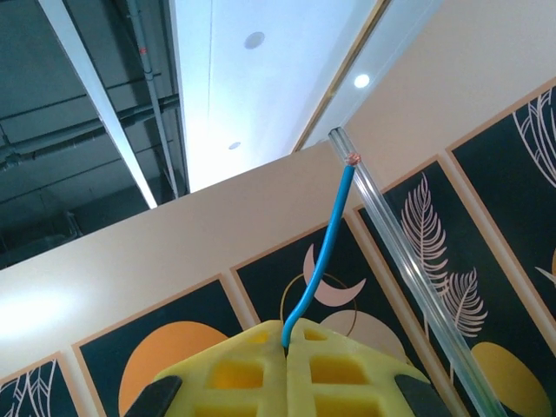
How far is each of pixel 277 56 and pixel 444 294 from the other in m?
1.743

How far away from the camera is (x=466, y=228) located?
2.238 ft

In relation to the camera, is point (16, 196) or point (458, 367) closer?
point (458, 367)

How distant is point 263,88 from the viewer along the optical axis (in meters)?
2.325

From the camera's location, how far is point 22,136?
290.1 cm

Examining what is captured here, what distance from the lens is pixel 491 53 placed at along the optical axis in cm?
51.1

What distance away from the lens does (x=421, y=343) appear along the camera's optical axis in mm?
841

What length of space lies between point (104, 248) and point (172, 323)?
219 mm

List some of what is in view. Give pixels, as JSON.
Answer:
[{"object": "blue cable", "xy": [326, 252]}]

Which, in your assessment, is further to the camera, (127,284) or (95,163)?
(95,163)

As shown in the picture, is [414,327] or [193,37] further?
[193,37]

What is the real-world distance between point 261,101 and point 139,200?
8.627 ft

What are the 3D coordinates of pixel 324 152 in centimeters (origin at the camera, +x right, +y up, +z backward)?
(12.5, 15.9, -91.8)

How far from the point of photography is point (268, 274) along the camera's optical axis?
31.58 inches

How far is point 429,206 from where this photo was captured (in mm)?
749

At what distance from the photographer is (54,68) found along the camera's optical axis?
246.0cm

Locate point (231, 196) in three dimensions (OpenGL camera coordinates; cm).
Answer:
(-11.1, 3.7, -82.7)

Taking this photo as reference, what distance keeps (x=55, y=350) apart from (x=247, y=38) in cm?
172.4
